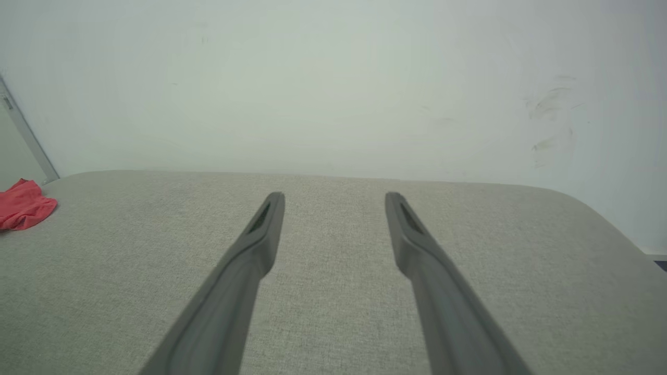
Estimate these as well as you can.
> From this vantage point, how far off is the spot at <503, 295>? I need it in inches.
9.8
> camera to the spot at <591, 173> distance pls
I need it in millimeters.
553
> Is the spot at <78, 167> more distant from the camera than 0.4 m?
Yes
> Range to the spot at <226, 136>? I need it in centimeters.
66.0
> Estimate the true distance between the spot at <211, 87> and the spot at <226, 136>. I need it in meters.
0.122
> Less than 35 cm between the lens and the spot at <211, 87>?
No
